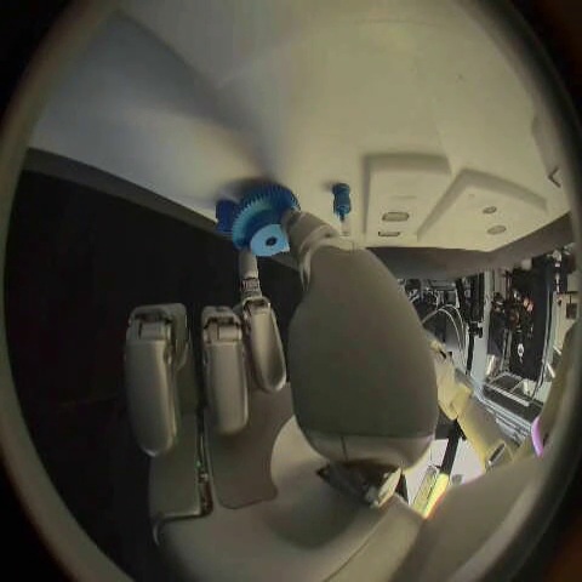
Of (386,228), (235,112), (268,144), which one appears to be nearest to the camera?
(235,112)

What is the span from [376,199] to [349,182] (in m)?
0.023

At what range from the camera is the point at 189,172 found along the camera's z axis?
0.310 feet

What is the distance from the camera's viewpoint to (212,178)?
10.5 centimetres

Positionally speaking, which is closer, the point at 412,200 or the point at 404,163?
the point at 404,163

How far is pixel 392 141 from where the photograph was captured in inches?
2.44

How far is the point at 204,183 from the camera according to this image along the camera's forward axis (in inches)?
4.31

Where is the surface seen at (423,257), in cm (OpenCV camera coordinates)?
(24.8, -4.8, 23.3)

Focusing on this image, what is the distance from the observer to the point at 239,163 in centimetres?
9.2

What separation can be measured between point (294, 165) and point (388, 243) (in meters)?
0.167

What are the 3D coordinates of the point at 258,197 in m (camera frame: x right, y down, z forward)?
(-0.023, -0.060, 0.121)

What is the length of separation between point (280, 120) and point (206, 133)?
0.133ft

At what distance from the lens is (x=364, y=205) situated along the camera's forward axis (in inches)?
4.92

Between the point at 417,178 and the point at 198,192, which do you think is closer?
the point at 417,178

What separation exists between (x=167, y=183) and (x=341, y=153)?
0.430 feet

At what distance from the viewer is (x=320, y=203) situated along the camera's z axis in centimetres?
13.7

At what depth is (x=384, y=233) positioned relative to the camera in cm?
16.0

